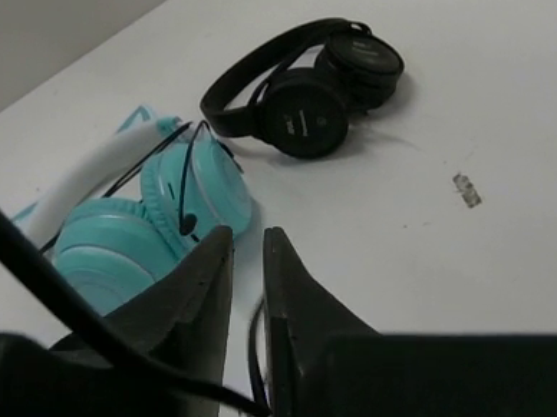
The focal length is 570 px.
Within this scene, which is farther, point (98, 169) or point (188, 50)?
point (188, 50)

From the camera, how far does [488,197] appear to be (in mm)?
357

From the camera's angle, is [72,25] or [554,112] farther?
[72,25]

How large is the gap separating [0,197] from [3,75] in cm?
20.6

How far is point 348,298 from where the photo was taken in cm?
34.4

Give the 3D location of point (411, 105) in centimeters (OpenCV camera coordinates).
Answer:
(10.4, -8.1, 43.8)

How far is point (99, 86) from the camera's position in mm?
640

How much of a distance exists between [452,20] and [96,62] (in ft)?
1.416

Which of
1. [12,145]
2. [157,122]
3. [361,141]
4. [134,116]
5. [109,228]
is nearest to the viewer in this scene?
[109,228]

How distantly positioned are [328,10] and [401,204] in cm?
29.1

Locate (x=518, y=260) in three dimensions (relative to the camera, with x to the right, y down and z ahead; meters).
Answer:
(0.135, 0.029, 0.322)

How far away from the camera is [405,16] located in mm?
526

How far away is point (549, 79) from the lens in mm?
407

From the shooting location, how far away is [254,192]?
17.02 inches

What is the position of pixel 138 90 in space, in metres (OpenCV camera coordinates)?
(-0.153, -0.129, 0.605)

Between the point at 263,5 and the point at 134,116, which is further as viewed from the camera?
the point at 263,5

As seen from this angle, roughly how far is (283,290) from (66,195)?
43.0 cm

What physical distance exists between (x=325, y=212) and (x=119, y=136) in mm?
211

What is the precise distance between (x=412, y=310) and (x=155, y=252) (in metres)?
0.157

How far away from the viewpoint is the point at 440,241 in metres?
0.348

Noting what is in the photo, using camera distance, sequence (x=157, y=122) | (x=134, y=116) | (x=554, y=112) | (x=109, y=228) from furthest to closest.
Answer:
1. (x=134, y=116)
2. (x=157, y=122)
3. (x=554, y=112)
4. (x=109, y=228)

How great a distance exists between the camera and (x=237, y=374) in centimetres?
33.5

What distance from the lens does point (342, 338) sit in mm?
35
